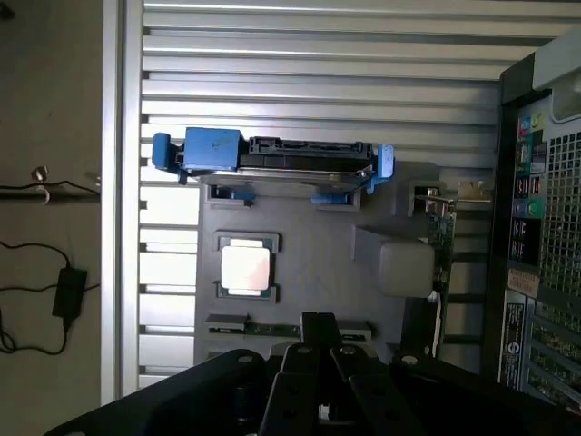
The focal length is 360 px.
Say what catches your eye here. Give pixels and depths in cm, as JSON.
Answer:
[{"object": "grey holder", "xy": [330, 246], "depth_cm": 32.5}, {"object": "counter", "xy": [319, 54], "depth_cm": 32.7}, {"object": "ram", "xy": [258, 327], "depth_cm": 32.7}]

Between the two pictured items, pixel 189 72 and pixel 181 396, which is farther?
pixel 189 72

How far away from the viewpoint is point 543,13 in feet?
1.049

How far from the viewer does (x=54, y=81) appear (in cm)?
117.4

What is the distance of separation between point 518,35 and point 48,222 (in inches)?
53.09

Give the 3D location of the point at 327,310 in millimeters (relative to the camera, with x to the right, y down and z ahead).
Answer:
(34, 80, 327)

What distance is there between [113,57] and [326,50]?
197 millimetres

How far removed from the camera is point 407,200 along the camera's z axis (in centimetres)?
29.2

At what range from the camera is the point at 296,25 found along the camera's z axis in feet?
1.074

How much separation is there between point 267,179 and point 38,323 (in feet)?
4.513

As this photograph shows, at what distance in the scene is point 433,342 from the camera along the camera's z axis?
25.2cm

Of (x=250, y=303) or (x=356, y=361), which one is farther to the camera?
(x=250, y=303)

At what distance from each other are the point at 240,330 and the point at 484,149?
0.275 meters

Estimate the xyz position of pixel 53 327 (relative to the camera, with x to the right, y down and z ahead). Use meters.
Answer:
(-0.810, 0.360, 1.209)

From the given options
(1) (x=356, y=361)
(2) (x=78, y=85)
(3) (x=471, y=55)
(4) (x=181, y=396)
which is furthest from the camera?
(2) (x=78, y=85)

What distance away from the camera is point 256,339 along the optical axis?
32.9cm

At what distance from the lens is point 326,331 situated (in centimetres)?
13.4

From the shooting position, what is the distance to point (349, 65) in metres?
0.327
